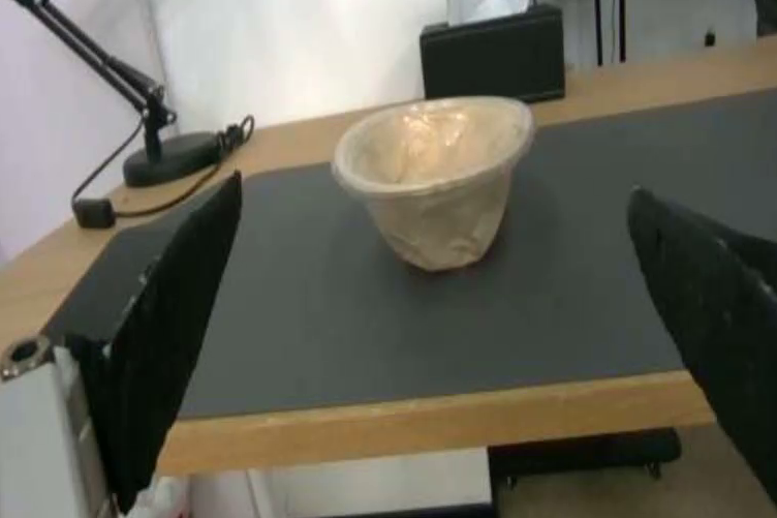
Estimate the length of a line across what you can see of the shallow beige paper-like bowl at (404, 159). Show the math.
True size: about 13.9 cm
Edges: (343, 136), (507, 198)
Size in the image = sqrt((507 - 343)^2 + (198 - 136)^2) = 175 px
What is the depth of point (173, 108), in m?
0.93
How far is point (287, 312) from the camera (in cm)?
37.4
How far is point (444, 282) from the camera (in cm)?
36.5
